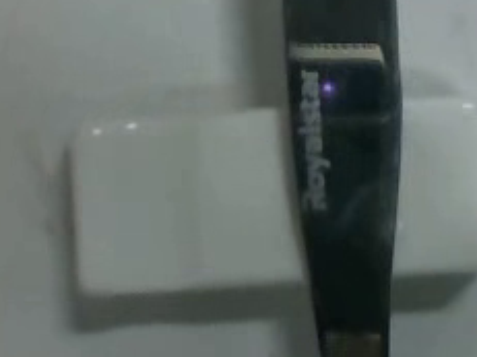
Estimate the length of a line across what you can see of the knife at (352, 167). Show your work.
Actual size ≈ 1.7 cm
Endpoints: (294, 171), (399, 165)
Size in pixels = sqrt((399 - 294)^2 + (171 - 165)^2) = 105 px
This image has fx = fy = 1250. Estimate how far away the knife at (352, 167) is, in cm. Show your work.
Distance from the camera = focal length * actual size / size in pixels = 1250 * 1.7 / 105 = 20.2 cm
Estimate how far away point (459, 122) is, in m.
0.21
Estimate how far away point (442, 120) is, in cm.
20.6
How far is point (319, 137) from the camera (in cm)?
20.0
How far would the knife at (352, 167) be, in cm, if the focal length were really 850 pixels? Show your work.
Distance from the camera = focal length * actual size / size in pixels = 850 * 1.7 / 105 = 13.8 cm
